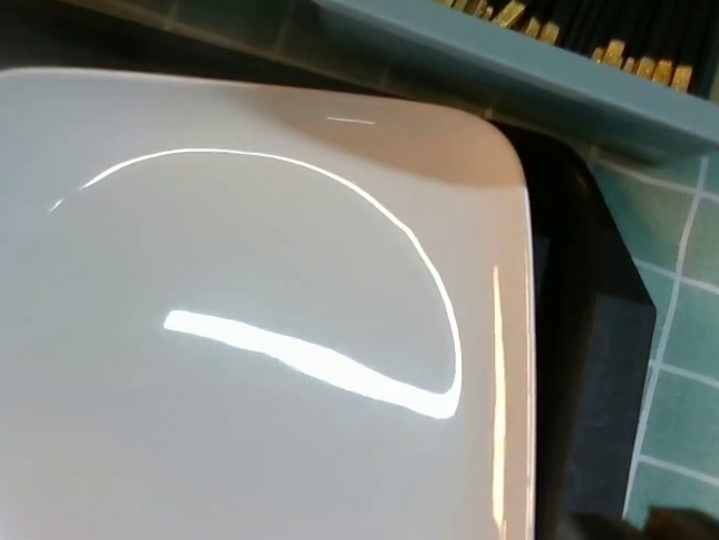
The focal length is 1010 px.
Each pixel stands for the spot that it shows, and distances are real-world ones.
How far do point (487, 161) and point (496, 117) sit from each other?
3.6 cm

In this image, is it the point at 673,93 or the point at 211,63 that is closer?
the point at 673,93

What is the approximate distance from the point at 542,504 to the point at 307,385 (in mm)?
100

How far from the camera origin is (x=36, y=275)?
381 millimetres

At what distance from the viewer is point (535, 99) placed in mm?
416

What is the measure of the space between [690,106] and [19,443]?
0.268 meters

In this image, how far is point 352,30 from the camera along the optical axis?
1.350 ft

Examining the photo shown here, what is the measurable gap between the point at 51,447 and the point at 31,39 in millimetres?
171

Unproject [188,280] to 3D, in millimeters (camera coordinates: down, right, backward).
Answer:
(4, -67, -396)

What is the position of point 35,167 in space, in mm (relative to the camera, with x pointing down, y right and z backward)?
(-40, -127, -390)

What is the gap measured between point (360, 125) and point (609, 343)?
13.1 centimetres

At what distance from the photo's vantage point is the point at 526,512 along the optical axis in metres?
0.387

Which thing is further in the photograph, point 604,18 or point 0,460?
point 604,18

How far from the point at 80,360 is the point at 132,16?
153mm

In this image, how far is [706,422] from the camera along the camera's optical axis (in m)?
0.432

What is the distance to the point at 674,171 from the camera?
1.506ft

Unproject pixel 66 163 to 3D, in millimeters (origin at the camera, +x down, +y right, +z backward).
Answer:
(-42, -115, -393)

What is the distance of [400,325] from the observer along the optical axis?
0.407 m

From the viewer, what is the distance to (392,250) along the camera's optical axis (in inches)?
16.26

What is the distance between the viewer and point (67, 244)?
0.387m
